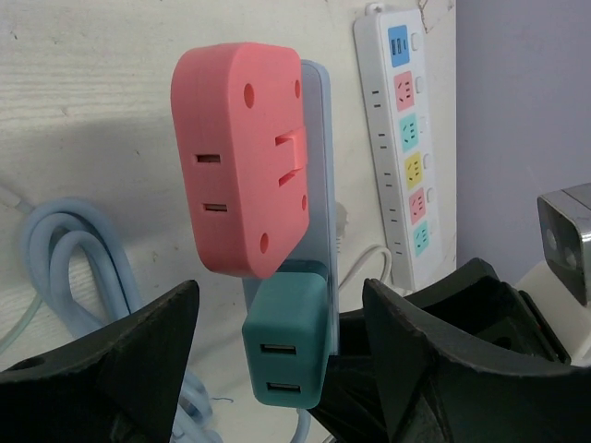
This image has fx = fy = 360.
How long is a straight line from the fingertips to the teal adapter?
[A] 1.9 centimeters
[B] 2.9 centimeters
B

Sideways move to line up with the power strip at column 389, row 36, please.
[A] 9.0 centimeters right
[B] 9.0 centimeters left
A

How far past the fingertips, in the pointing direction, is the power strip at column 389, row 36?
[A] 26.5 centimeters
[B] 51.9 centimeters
A

